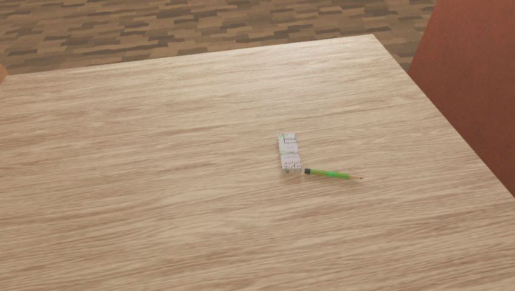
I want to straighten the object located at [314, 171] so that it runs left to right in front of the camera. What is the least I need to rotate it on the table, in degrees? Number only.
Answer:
11
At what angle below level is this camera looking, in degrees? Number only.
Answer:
49
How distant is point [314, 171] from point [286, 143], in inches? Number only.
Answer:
3.1
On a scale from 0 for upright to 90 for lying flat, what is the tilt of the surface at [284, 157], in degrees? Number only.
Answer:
89
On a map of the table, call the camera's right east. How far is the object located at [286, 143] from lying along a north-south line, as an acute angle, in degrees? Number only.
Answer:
1
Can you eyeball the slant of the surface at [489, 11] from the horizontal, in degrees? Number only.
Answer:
90
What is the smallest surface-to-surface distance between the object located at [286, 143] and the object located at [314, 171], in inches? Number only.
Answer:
0.2
